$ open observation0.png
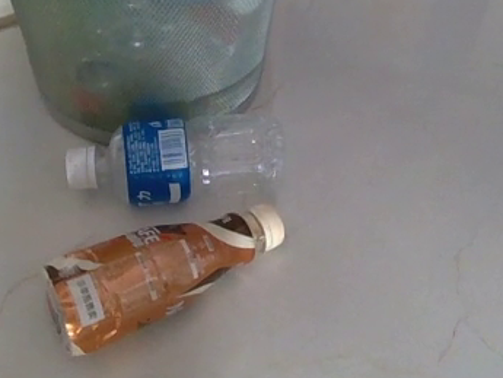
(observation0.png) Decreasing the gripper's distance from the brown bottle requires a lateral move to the left.
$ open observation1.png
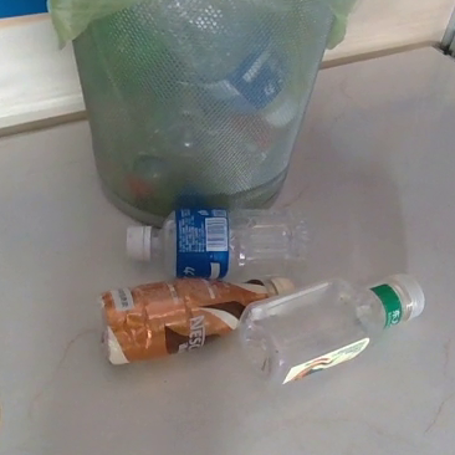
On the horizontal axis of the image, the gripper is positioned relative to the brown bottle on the right.
